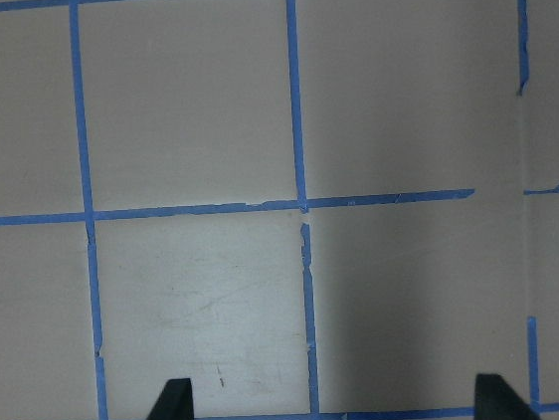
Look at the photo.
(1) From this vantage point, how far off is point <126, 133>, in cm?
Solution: Roughly 51.9cm from the viewpoint.
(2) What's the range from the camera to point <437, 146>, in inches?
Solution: Roughly 19.5in.
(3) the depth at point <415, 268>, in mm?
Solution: It's 498mm away.
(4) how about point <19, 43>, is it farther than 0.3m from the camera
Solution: yes
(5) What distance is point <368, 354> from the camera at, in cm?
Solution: 50.4cm or so.
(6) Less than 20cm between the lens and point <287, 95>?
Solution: no
